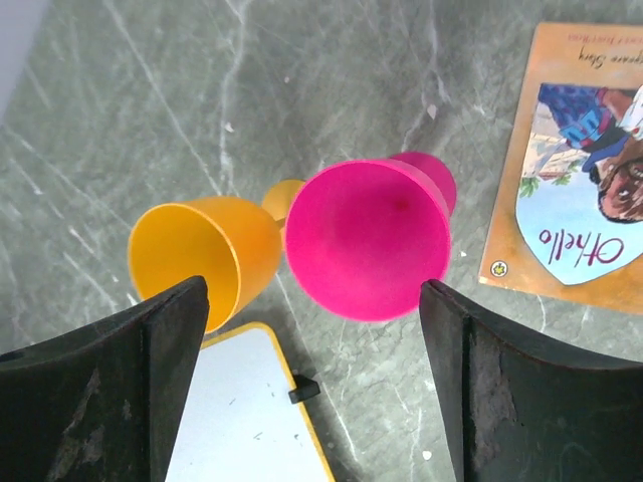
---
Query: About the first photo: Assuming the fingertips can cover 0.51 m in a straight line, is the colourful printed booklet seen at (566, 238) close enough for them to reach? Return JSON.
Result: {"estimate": true}
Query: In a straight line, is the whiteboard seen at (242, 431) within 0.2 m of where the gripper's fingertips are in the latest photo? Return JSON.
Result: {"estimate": false}
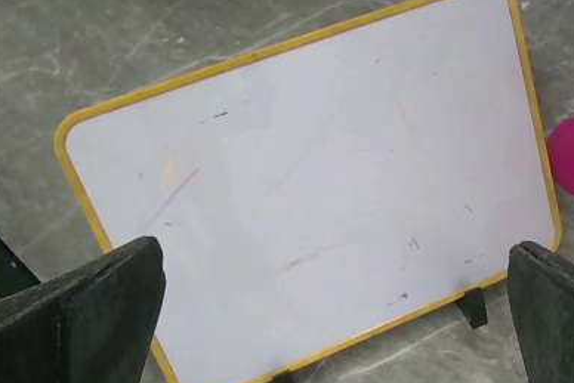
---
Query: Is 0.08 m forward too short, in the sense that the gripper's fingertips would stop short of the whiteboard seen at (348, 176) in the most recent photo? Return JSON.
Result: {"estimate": true}
